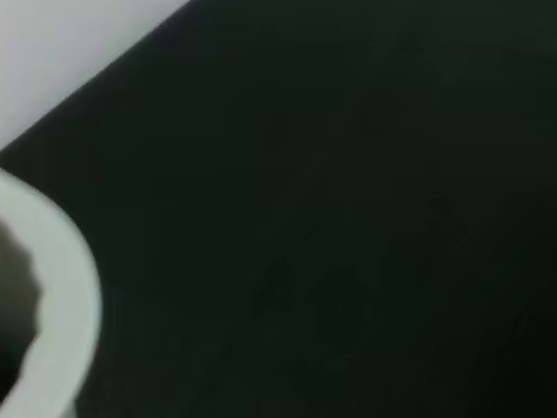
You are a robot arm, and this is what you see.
is the camera less than 10 in away from point (485,101)
Answer yes or no.
=> No
Camera-to-point (310,415) range? Answer in inches.
=> 16.6 in
Estimate the true distance between point (476,346) and point (297,89). Answer in inches.
=> 9.0 in
What's the length of the vector from point (204,399) to point (319,258)? Answer in inches.
=> 4.1 in
depth of point (204,399)
Answer in inches.
=> 16.8 in
